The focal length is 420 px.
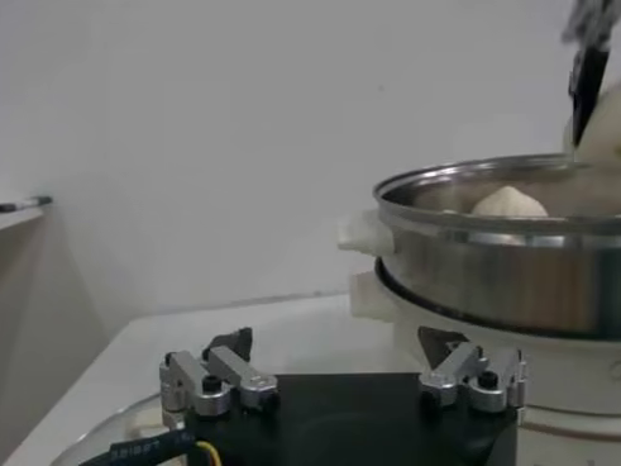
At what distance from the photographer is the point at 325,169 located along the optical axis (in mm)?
663

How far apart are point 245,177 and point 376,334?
0.31 meters

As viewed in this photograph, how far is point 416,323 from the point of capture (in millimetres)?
310

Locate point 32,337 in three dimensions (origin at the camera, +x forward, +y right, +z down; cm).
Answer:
(73.2, -49.2, 18.4)

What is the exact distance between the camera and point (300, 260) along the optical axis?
700mm

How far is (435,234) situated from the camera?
274mm

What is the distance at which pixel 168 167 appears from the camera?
0.66 m

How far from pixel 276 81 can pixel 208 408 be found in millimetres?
560

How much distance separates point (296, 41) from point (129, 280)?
1.550 feet

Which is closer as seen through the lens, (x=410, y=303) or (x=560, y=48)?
(x=410, y=303)

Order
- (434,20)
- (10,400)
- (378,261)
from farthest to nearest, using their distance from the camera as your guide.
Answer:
(10,400) > (434,20) > (378,261)

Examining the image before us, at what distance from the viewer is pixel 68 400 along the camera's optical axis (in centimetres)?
49.6

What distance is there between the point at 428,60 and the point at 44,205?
647 millimetres

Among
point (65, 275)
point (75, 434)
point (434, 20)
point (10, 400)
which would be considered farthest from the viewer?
point (10, 400)

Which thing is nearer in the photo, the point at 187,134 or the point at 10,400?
the point at 187,134

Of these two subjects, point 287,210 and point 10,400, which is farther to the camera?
point 10,400

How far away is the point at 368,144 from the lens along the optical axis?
653mm

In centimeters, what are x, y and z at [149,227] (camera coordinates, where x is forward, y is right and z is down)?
(68.6, -26.4, -0.9)

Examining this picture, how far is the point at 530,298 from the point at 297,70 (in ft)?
1.64

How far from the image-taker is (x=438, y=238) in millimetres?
273

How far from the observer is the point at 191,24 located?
611mm

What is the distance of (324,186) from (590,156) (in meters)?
0.44

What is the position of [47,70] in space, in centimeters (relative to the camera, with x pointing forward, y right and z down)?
(62.5, -39.5, -24.4)
